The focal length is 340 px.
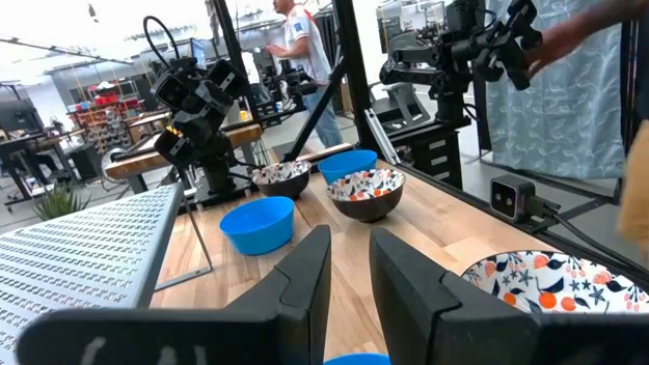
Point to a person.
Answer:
(301, 48)

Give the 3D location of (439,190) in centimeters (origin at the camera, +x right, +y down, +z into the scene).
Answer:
(21.9, 1.5, 63.9)

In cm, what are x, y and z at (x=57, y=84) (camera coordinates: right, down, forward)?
(-320.3, -117.7, 400.2)

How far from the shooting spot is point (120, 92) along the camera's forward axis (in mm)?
4103

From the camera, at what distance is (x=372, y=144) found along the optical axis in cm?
89.4

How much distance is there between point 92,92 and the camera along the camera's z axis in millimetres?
4065

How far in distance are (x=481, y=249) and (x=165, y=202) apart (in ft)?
1.287

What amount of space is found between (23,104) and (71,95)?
493mm

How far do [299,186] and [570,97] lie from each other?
2056 mm

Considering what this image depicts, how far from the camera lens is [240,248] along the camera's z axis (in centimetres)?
53.2

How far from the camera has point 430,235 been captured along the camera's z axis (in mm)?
498

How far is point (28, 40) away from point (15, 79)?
47.5 centimetres

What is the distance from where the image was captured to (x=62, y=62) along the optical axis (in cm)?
394.7

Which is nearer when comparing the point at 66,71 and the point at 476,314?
the point at 476,314

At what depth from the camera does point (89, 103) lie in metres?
4.063

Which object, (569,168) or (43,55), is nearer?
(569,168)

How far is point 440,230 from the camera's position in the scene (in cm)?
50.5

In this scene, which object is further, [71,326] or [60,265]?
[60,265]
